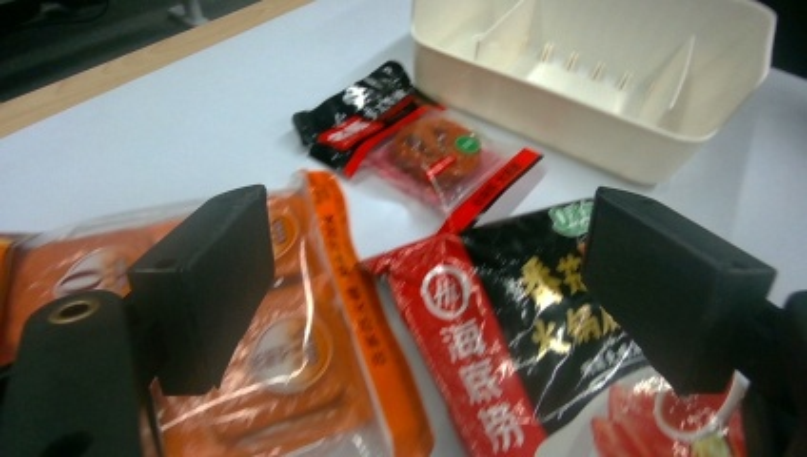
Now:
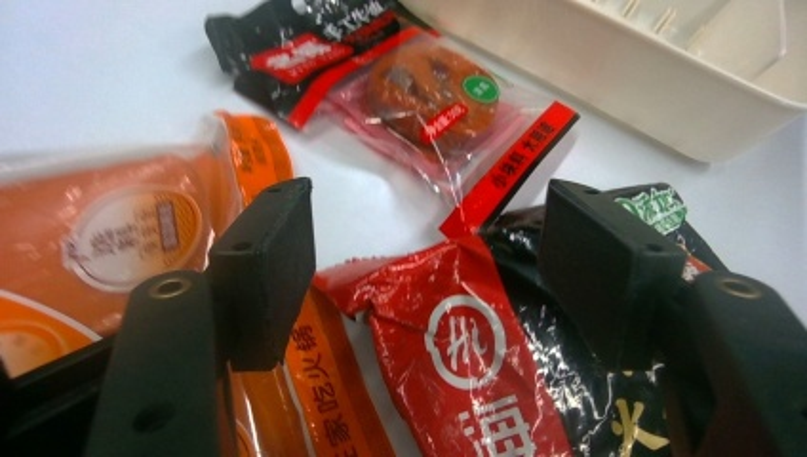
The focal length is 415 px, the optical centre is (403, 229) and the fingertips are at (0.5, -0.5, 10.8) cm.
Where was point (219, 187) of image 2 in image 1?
[304, 212]
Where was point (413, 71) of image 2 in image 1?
[421, 136]
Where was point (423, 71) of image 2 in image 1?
[428, 135]
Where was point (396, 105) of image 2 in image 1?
[410, 159]
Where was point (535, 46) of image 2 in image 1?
[510, 111]
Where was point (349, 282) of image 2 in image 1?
[375, 258]
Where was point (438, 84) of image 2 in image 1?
[437, 143]
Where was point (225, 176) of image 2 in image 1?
[307, 206]
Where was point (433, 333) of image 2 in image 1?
[426, 287]
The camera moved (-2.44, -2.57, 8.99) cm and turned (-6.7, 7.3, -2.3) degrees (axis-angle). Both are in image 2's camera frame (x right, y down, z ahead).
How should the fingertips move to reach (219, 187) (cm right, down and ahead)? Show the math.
Match in image 1: (304, 212)
Lens distortion: small
With the camera's turn undone = (304, 212) rotated by (6.7, -7.3, 2.3) degrees = (246, 156)
Parallax in y = 156 - 187 = -31 px
Pixels from centre = 156 - 229 = -73 px
Depth = (focal length * move down - pixels from centre * move ahead) / parallax = (415 * (-2.57) - (-73) * 8.99) / (-31) = (-1066.55 - (-656.27)) / (-31) = -410.28 / (-31) = 13.2 cm
Right of the camera = (x - centre x) * depth / focal length = (219 - 403) * 13.2 / 415 = -5.9 cm
Down from the camera = (y - centre y) * depth / focal length = (187 - 229) * 13.2 / 415 = -1.3 cm
Offset = (right, down, depth) - fingertips = (-5.9, -1.3, 13.2) - (0.5, -0.5, 10.8) = (-6.4, -0.8, 2.4) cm
If I closed now, would that point be between the fingertips? no
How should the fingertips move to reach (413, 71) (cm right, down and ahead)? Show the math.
Match in image 1: (421, 136)
Lens distortion: small
With the camera's turn undone = (421, 136) rotated by (6.7, -7.3, 2.3) degrees = (373, 83)
Parallax in x = 373 - 413 = -40 px
Pixels from centre = 373 - 403 = -30 px
Depth = (focal length * move right - pixels from centre * move ahead) / parallax = (415 * (-2.44) - (-30) * 8.99) / (-40) = (-1012.6 - (-269.7)) / (-40) = -742.9 / (-40) = 18.6 cm
Right of the camera = (x - centre x) * depth / focal length = (413 - 403) * 18.6 / 415 = 0.4 cm
Down from the camera = (y - centre y) * depth / focal length = (71 - 229) * 18.6 / 415 = -7.1 cm
Offset = (right, down, depth) - fingertips = (0.4, -7.1, 18.6) - (0.5, -0.5, 10.8) = (-0.1, -6.6, 7.8) cm
If I closed now, would that point be between the fingertips? no
